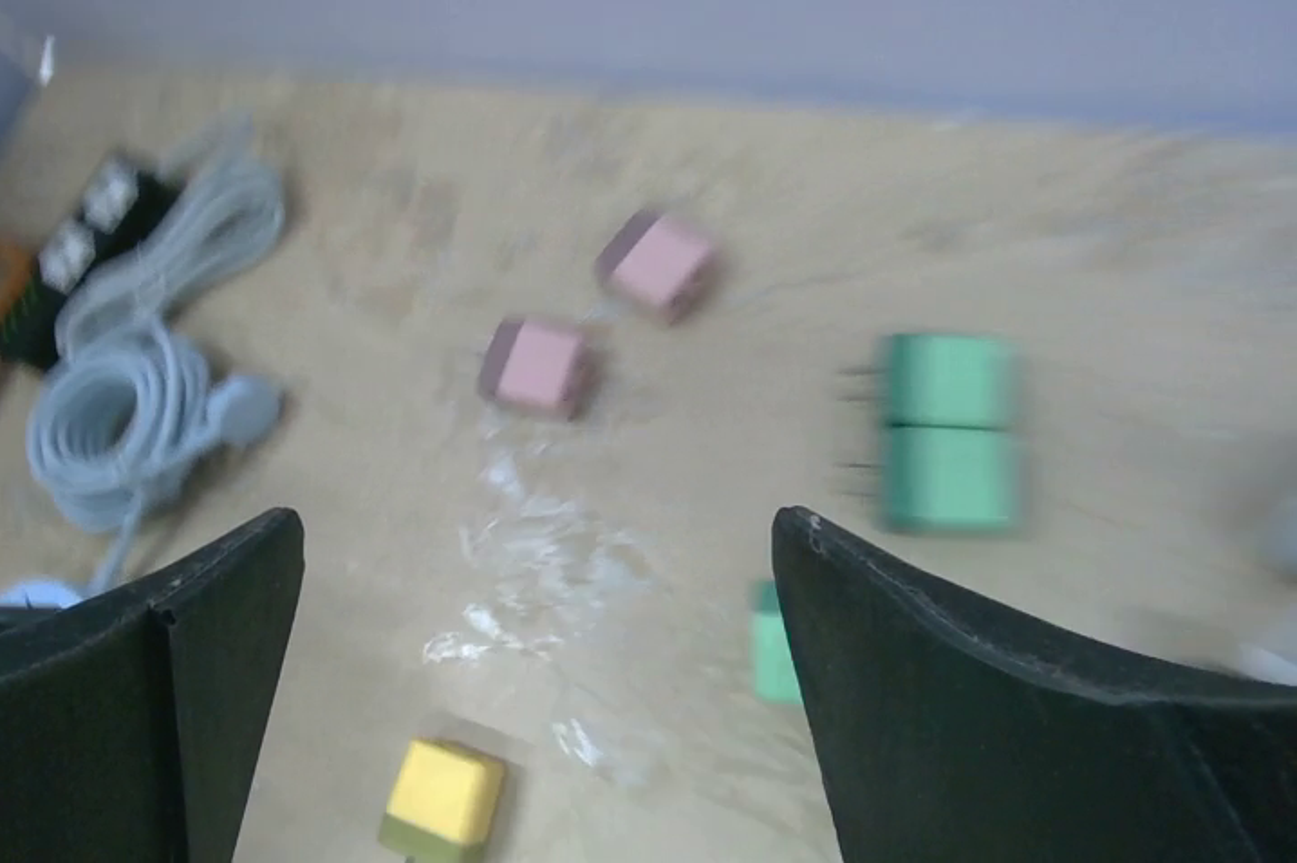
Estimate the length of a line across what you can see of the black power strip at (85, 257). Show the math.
Physical size: about 15.7 cm
Endpoints: (12, 362), (148, 168)
Apparent size = sqrt((148 - 12)^2 + (362 - 168)^2) = 237 px
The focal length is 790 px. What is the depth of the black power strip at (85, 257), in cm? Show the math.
Distance from the camera = focal length * physical size / apparent size = 790 * 15.7 / 237 = 52.3 cm
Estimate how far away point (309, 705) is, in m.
0.395
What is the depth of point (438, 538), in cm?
40.5
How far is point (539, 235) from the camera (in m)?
0.453
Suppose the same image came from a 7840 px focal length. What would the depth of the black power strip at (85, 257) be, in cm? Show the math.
Distance from the camera = focal length * physical size / apparent size = 7840 * 15.7 / 237 = 519.4 cm
